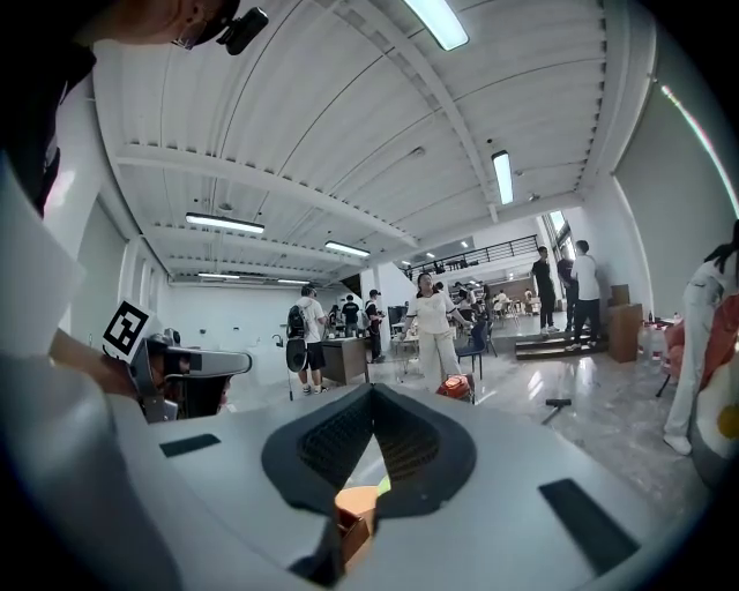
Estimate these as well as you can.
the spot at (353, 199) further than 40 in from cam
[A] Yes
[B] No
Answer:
[A]
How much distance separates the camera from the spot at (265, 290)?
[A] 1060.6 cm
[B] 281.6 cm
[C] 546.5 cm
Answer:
[C]
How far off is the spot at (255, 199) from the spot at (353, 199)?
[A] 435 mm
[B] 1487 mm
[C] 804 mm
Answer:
[B]
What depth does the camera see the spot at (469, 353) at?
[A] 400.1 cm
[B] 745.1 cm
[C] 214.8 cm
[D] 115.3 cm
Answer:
[C]
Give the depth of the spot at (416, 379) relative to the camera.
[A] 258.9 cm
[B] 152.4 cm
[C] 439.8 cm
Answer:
[A]
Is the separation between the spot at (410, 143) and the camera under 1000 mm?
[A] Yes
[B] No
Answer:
[B]
